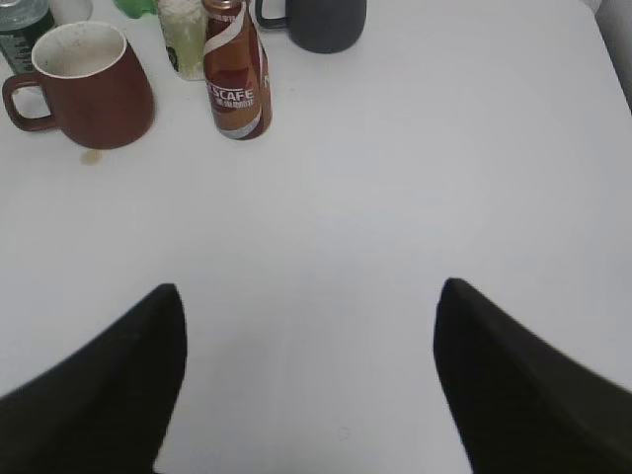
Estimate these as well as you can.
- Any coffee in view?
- yep
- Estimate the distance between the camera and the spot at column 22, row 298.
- 37.0 centimetres
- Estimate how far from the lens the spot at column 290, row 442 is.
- 31.7 centimetres
